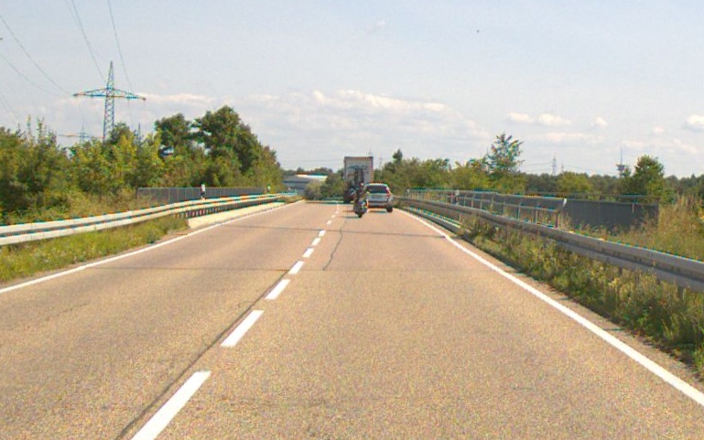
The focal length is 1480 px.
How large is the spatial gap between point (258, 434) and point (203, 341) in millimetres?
5645

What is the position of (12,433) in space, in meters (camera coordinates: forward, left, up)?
(9.42, 2.11, -1.27)

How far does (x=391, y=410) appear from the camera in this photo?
10.3 metres

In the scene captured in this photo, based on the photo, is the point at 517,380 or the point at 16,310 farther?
the point at 16,310

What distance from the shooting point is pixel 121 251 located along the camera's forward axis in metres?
33.2

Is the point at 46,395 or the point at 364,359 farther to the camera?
the point at 364,359

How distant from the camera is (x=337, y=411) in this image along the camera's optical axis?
10.3m

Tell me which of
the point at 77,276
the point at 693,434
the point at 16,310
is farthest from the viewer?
the point at 77,276

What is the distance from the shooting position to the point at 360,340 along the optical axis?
15075 millimetres

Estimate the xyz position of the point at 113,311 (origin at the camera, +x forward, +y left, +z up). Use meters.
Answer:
(18.22, 2.88, -1.06)

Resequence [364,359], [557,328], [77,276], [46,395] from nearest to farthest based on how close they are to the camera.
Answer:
[46,395]
[364,359]
[557,328]
[77,276]

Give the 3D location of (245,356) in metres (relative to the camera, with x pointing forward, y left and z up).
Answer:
(13.69, 0.97, -1.19)

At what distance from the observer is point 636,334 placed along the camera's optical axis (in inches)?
601

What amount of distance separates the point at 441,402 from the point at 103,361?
3.85m

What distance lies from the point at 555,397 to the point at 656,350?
3.33 metres

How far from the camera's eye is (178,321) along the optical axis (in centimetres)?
1708

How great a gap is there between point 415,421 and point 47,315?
29.3 ft

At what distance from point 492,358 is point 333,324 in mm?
3597

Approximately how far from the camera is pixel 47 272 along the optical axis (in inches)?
1015

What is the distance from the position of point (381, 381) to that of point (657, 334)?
4088 mm

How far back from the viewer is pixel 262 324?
54.7 feet

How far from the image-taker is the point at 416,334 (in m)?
15.6

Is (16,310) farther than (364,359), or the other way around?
(16,310)
